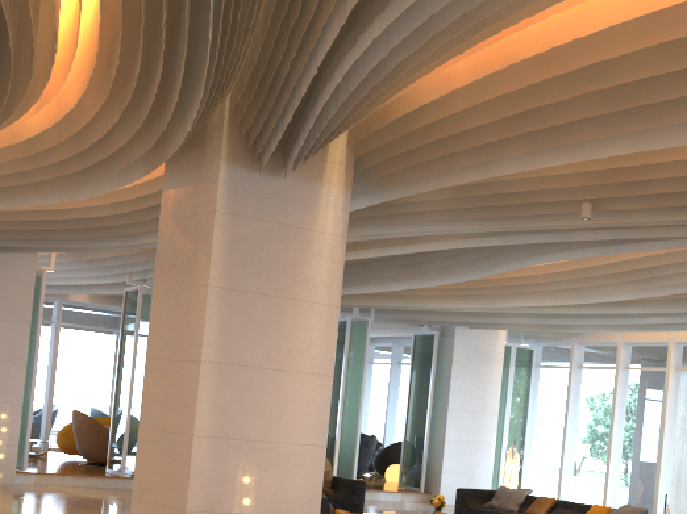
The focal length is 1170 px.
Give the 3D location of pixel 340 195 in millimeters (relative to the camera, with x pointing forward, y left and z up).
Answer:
(10619, 19, 539)

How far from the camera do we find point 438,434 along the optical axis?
22711 millimetres

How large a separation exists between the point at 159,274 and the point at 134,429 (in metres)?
10.2

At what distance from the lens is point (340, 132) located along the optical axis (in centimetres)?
988

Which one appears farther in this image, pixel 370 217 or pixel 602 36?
pixel 370 217

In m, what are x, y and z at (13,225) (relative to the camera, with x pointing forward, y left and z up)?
(16.98, 4.48, 0.38)

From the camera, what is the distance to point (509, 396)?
78.5ft

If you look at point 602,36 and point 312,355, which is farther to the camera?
point 312,355

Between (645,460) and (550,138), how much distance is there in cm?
1434

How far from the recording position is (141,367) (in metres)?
20.6

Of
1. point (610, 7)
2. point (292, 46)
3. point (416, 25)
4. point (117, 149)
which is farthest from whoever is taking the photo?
point (117, 149)

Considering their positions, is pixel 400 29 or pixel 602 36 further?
pixel 602 36

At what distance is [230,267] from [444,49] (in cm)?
329

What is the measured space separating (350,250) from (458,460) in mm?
9069

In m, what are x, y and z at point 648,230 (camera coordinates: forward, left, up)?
(10.96, -2.88, 0.27)

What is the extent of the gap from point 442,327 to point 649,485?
5147mm

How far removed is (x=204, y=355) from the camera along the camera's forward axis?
9.87 meters

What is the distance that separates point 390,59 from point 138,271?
13.5 m

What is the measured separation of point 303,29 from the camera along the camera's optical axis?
273 inches

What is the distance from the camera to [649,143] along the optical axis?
7802 millimetres

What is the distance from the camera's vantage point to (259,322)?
10140mm

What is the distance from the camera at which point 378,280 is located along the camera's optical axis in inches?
705

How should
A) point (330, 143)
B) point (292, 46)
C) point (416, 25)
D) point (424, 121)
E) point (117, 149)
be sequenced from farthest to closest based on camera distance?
point (117, 149)
point (330, 143)
point (424, 121)
point (292, 46)
point (416, 25)
